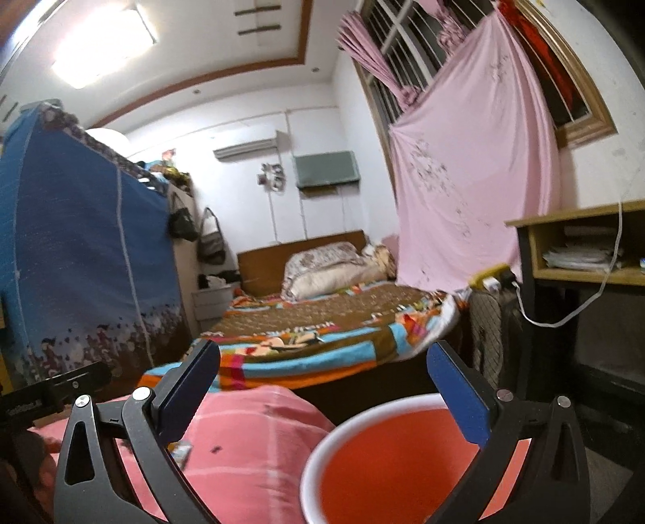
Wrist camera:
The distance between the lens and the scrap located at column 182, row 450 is 7.6 inches.
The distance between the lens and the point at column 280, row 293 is 100.1 inches.
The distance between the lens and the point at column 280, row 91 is 105.8 inches.
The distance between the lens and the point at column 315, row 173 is 105.1 inches.
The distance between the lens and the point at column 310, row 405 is 14.5 inches.
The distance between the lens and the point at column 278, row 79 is 100.0 inches.
